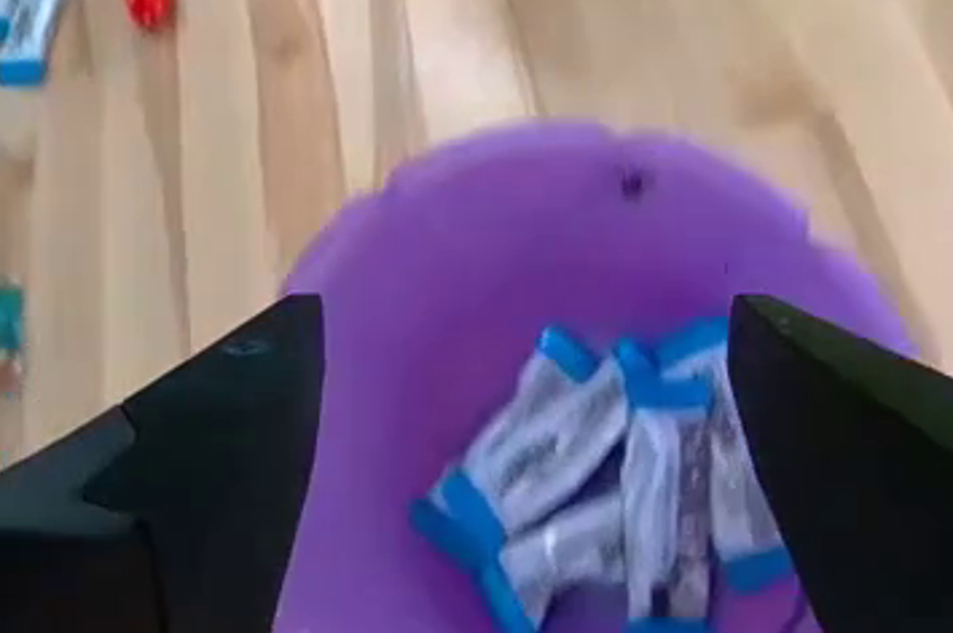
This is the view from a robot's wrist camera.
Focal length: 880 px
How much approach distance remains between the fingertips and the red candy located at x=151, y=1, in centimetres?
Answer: 40.4
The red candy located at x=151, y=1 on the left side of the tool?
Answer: yes
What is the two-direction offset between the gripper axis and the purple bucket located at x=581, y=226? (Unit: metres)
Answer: 0.028 to the right and 0.058 down
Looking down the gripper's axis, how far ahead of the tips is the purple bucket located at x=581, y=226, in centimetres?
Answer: 17.5
